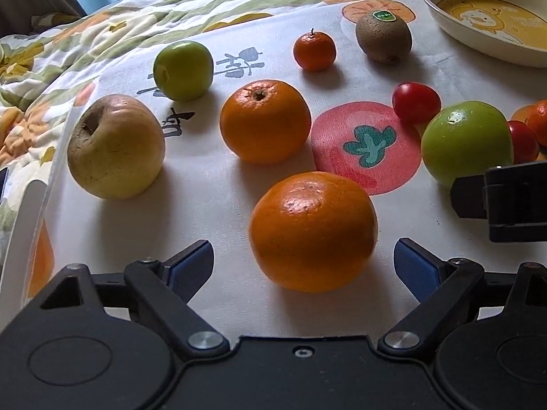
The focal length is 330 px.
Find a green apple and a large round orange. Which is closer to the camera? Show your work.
Green apple: at (466, 140), depth ~ 16.4 cm
Large round orange: at (313, 226), depth ~ 13.7 cm
Depths: 13.7 < 16.4
Closer to the camera: large round orange
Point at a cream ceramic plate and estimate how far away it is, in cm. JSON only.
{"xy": [501, 19], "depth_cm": 31.3}
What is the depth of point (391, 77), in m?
0.266
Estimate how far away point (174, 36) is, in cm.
79.0
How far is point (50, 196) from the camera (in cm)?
21.0
